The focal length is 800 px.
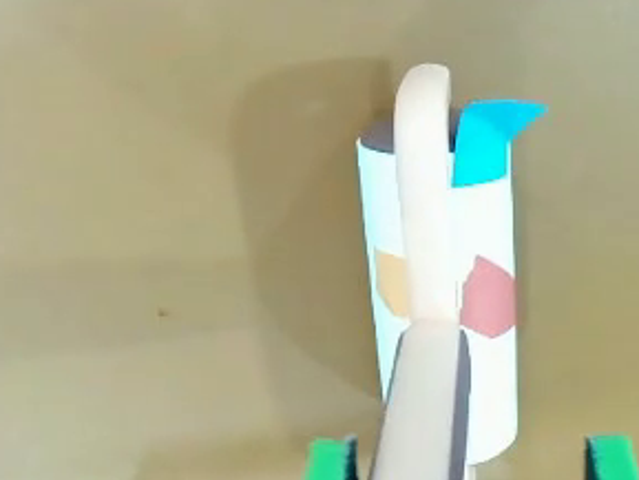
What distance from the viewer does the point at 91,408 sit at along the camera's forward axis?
0.860 ft

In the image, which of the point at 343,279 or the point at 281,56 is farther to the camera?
the point at 343,279

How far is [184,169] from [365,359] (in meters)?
0.09

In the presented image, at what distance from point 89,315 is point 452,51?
0.14 metres

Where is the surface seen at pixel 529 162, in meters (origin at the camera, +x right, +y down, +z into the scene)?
(0.067, -0.025, 0.252)

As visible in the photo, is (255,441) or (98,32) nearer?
(98,32)

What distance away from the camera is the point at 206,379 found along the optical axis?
264 mm

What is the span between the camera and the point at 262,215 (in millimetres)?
248

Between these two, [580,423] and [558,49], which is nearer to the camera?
[558,49]

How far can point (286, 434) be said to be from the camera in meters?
0.27

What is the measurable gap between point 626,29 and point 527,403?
0.453 ft

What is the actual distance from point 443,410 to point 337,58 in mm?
126

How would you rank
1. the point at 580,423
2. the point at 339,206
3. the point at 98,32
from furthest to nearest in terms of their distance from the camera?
the point at 580,423, the point at 339,206, the point at 98,32

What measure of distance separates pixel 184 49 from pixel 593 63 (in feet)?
0.42

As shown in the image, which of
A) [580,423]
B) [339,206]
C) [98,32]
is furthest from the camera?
[580,423]

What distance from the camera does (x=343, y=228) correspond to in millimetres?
252

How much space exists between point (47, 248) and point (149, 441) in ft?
0.25

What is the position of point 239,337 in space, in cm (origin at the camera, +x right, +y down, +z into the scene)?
(-2.6, 3.1, 26.0)

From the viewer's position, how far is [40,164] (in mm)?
234

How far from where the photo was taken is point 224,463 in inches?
10.83

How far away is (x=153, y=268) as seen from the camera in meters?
0.25

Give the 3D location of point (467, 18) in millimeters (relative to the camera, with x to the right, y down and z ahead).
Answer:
(43, -67, 235)

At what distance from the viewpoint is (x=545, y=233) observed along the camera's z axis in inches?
10.28
